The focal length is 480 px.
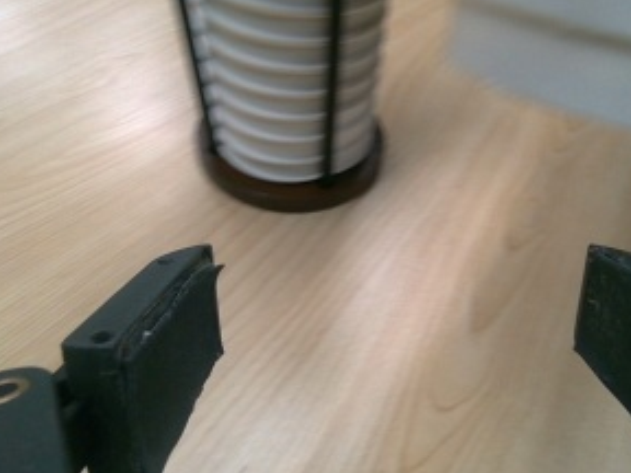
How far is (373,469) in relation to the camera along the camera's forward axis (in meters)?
0.170

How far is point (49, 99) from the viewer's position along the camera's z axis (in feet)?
0.992

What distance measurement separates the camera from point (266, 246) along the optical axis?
235 mm

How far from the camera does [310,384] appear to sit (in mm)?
190

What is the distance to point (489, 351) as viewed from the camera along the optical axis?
20.2 cm

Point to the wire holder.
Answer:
(292,187)

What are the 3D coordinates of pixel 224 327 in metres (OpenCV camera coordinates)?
(-0.038, 0.039, 0.206)

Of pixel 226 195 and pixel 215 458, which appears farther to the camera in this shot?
pixel 226 195

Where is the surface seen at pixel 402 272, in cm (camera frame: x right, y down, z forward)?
(4.2, 1.8, 22.8)

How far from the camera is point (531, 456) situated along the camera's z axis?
173mm

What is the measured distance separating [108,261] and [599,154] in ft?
0.966

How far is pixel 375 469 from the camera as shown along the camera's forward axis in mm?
170

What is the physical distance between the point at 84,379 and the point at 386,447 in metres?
0.137

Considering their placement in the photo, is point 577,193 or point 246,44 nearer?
point 246,44

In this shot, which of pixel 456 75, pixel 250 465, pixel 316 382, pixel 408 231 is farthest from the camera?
pixel 456 75

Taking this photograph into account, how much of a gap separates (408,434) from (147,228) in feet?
0.506

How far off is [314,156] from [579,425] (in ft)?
0.545

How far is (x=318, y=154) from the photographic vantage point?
23.6 cm
